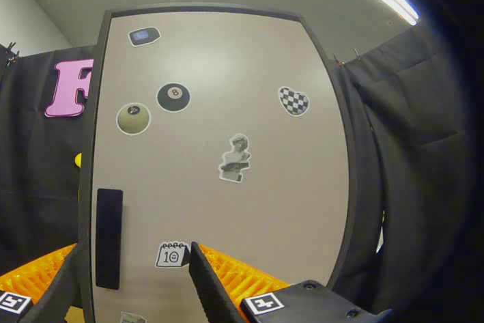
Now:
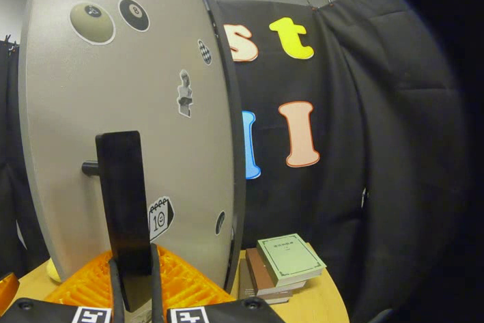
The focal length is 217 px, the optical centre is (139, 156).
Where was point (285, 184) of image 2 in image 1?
hidden
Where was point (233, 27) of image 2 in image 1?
hidden
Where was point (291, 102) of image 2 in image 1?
hidden
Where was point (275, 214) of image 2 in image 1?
hidden
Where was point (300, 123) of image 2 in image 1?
hidden
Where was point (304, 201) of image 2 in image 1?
hidden
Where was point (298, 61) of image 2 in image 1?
hidden
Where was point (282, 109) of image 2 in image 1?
hidden
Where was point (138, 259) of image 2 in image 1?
moved
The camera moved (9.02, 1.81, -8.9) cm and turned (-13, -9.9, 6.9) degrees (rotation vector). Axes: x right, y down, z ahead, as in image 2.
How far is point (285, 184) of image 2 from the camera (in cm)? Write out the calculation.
Same point in image 1: hidden, so can't triangulate
Depth by eye ≈ 70.1 cm
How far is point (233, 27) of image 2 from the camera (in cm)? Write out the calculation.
Same point in image 1: hidden, so can't triangulate
Depth by eye ≈ 69.5 cm
